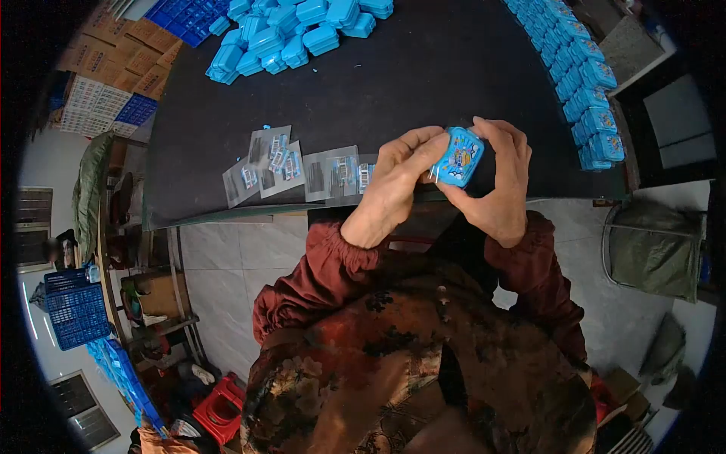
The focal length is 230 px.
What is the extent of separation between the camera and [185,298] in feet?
4.164

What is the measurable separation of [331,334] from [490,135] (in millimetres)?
238

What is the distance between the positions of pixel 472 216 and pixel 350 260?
0.455 feet

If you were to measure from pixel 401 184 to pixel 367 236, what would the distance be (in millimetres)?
69

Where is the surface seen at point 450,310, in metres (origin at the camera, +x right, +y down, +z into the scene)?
(0.088, 0.087, 0.240)

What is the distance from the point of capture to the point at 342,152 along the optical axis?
0.321 metres

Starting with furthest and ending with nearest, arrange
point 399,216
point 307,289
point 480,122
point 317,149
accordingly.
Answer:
1. point 317,149
2. point 307,289
3. point 399,216
4. point 480,122

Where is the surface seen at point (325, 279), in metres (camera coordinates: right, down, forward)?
(-0.053, 0.052, 0.258)

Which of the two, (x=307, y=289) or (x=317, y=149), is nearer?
(x=307, y=289)

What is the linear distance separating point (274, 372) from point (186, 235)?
1628 millimetres

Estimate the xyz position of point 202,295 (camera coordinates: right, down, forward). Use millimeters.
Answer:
(-1163, 426, 1247)

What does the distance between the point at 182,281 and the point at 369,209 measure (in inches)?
71.01

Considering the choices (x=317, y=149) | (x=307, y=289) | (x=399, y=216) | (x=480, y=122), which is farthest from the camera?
(x=317, y=149)

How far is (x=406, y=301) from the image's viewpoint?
0.247 m

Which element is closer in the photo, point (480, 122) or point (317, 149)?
point (480, 122)

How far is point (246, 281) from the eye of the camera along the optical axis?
1.166 metres

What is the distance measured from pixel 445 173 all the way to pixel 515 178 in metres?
0.071

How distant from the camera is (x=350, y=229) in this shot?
0.240 metres

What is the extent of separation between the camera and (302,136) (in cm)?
33.1

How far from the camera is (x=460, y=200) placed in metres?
0.223

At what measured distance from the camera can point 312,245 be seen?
0.267 metres

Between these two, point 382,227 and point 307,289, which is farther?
point 307,289

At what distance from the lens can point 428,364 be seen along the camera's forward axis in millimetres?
167
